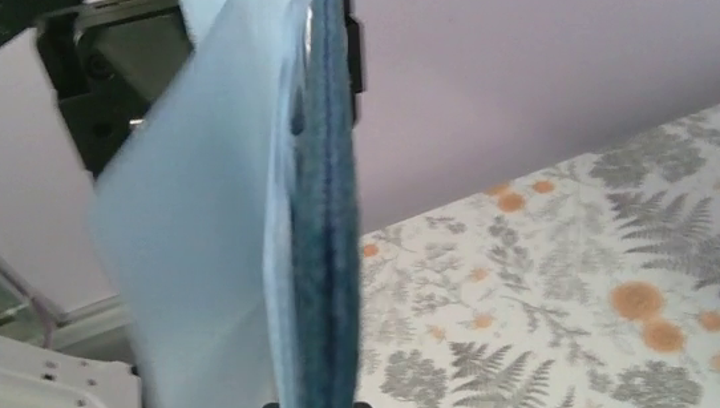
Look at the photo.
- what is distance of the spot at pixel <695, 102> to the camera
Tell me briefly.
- 69.8 centimeters.
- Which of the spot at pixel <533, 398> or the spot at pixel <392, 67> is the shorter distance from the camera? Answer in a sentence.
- The nearer one is the spot at pixel <533, 398>.
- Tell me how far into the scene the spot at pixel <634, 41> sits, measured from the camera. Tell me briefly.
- Approximately 63.7 centimeters.
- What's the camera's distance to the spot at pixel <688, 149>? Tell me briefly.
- Depth: 62.1 centimeters.
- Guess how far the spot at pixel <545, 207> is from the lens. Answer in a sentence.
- I'd say 62.3 centimeters.
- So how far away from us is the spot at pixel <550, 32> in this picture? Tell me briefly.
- Looks like 61.2 centimeters.
